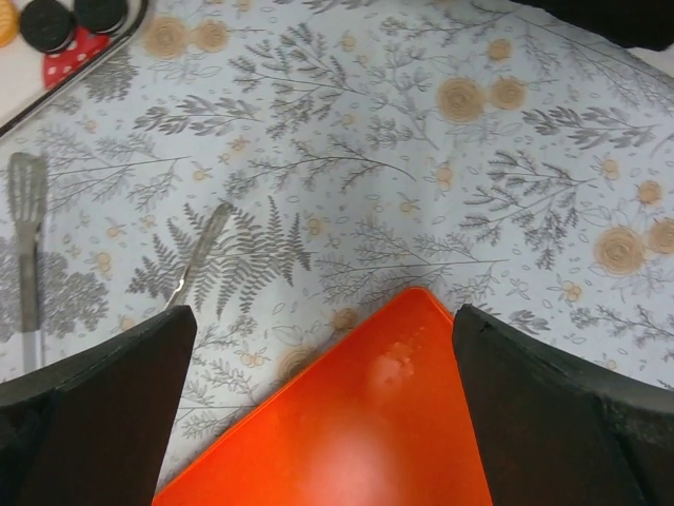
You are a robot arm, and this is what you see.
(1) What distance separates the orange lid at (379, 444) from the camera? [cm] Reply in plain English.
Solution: 36.7 centimetres.
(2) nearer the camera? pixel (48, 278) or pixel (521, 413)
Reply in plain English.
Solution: The closer one is pixel (521, 413).
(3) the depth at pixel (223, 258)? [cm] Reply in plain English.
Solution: It's 38.1 centimetres away.
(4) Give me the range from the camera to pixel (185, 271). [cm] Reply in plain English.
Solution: Looks like 38.0 centimetres.
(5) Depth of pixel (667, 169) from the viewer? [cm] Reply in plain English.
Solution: About 38.6 centimetres.
